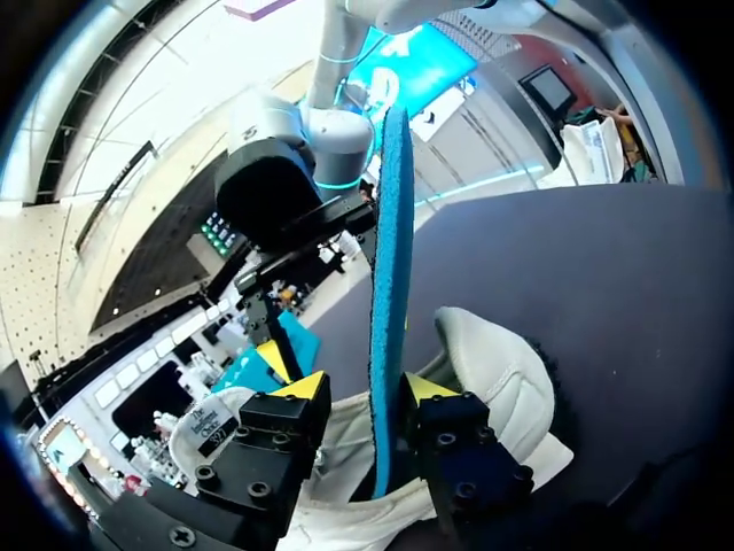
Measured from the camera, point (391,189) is 0.072m away.
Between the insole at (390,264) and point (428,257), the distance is 0.535m.
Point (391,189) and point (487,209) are 0.545m apart.
